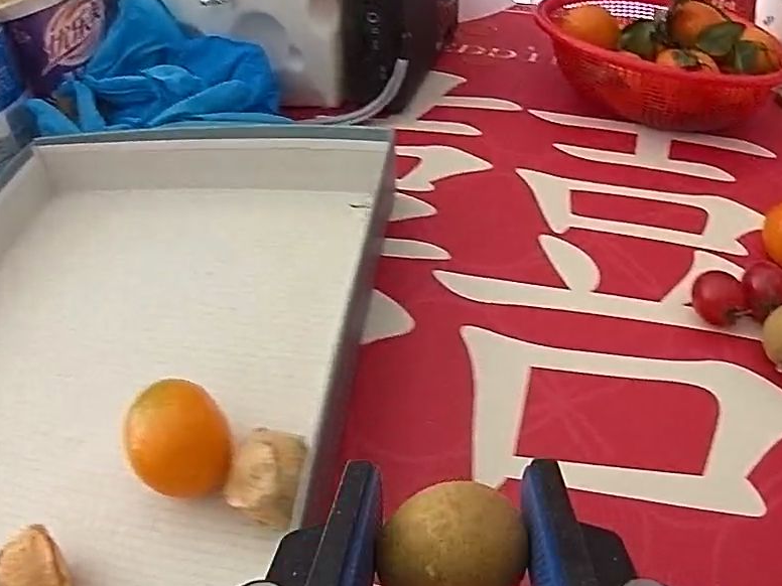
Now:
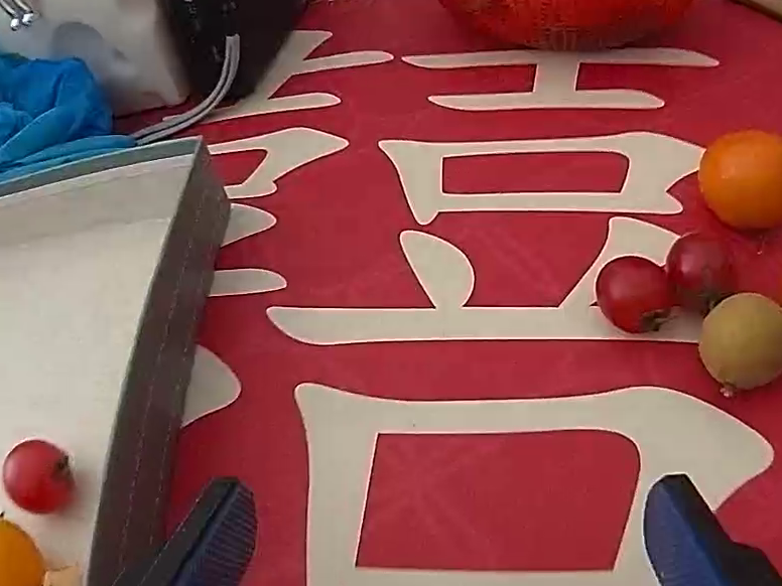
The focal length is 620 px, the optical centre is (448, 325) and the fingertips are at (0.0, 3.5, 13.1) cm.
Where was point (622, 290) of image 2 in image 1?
[711, 292]
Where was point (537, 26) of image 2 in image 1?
[645, 104]
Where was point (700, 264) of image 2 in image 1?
[765, 282]
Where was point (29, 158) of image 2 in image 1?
[209, 116]
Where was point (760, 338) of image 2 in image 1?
out of view
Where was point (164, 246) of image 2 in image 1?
[371, 211]
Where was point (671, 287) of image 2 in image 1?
[745, 294]
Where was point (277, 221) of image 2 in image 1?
[437, 211]
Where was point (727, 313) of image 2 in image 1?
out of view
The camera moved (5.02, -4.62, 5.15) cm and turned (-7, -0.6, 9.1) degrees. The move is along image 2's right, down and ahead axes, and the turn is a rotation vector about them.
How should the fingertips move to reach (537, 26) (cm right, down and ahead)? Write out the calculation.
Same point in image 1: (645, 104)
Lens distortion: too large to triangulate
Estimated depth ~ 24.9 cm
Right of the camera ~ 3.9 cm
Down from the camera ~ -13.2 cm
Offset = (right, down, depth) - fingertips = (3.9, -13.2, 24.9) - (0.0, 3.5, 13.1) = (3.9, -16.7, 11.8) cm
Between the fingers? no
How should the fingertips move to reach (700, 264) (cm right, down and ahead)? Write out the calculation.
Same point in image 1: (765, 282)
Lens distortion: too large to triangulate
Estimated depth ~ 16.3 cm
Right of the camera ~ 7.1 cm
Down from the camera ~ -1.7 cm
Offset = (right, down, depth) - fingertips = (7.1, -1.7, 16.3) - (0.0, 3.5, 13.1) = (7.1, -5.2, 3.2) cm
Between the fingers? no
